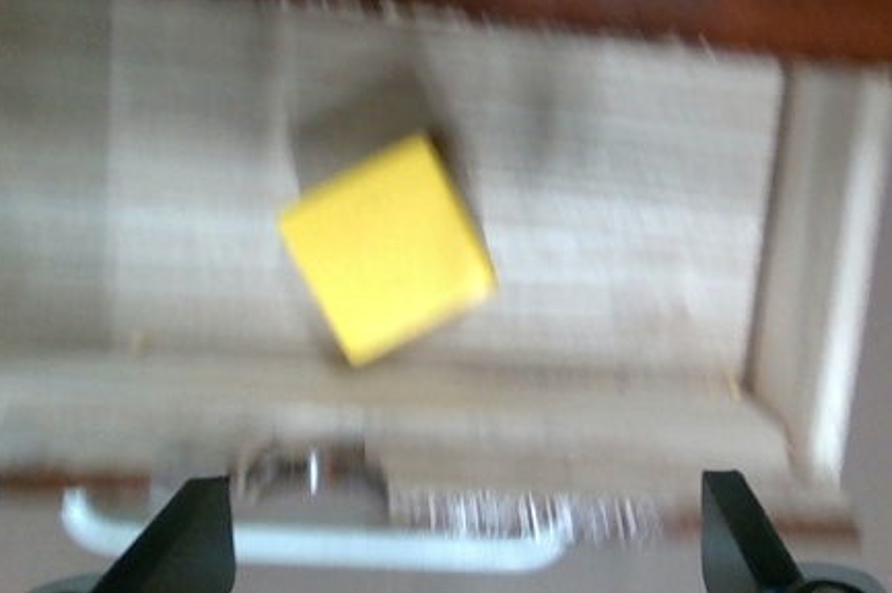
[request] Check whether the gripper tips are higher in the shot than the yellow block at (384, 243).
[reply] no
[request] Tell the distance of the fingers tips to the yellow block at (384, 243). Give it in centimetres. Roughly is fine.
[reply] 11 cm
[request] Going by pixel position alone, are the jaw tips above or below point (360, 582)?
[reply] above
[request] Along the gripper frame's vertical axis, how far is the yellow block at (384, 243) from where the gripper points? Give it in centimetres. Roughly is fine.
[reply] up: 3 cm
